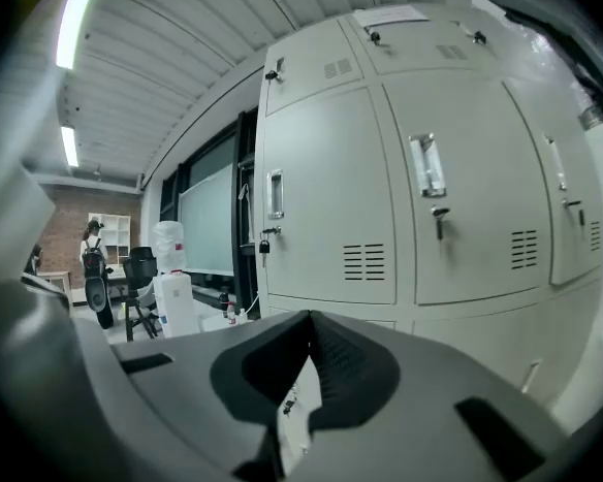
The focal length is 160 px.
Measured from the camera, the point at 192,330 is 120 centimeters away.
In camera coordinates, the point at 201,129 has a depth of 165 centimeters.
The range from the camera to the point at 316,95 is 28 centimeters.
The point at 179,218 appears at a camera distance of 230 centimeters.
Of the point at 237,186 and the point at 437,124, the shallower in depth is the point at 437,124.
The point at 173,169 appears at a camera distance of 247 centimeters.
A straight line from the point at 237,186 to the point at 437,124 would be 153 centimeters long.
